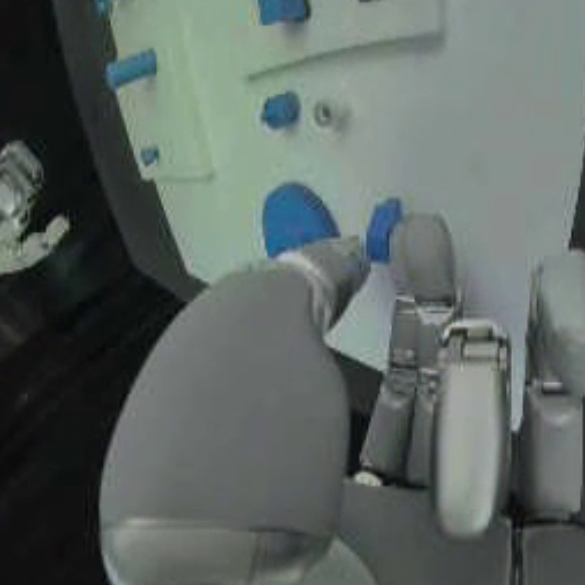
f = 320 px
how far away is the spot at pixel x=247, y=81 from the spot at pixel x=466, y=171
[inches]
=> 5.2 in.
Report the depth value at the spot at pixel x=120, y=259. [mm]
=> 1279 mm.
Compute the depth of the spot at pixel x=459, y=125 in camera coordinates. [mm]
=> 107 mm.
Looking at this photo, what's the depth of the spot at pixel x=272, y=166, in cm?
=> 19.8 cm.
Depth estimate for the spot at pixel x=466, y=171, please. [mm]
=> 114 mm.
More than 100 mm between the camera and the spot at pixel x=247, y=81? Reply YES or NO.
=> YES.
